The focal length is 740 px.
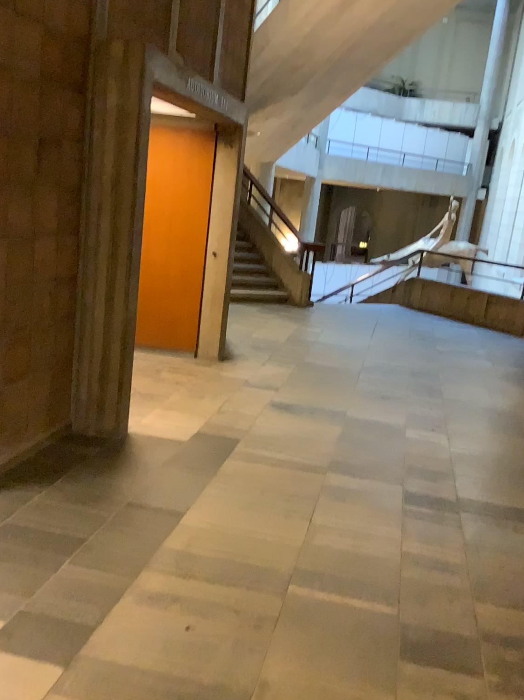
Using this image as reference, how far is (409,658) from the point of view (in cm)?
261

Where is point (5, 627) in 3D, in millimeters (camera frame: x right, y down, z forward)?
(-882, 954, 2503)

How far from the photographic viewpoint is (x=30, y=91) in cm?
358

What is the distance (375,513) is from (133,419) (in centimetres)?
183

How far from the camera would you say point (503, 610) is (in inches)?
118

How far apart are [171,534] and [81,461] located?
3.11 ft

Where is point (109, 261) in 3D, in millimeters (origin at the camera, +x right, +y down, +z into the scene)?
(-884, -514, 4277)

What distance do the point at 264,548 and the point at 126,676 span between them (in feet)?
3.61

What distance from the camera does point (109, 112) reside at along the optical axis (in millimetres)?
4130

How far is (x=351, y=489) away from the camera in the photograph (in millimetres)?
4131

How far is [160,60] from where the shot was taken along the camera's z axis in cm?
452

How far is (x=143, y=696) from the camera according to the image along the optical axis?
7.35 ft

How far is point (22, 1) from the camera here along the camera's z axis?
3408mm

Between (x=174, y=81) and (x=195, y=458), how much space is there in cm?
234

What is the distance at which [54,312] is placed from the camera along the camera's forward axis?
4.22 m

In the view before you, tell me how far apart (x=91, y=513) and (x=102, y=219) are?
170 centimetres

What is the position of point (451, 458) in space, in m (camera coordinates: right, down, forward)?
(1.25, 0.71, 4.84)

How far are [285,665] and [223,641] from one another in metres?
0.24
